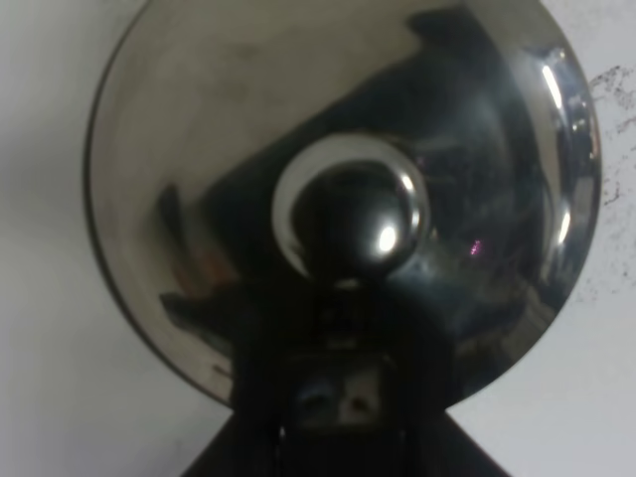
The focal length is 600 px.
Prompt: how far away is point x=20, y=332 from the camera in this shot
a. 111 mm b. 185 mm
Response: b.

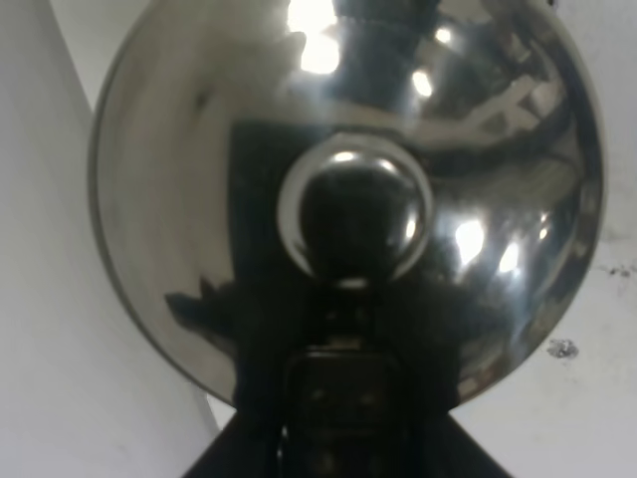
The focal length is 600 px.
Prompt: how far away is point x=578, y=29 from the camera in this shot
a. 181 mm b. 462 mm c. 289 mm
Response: a.

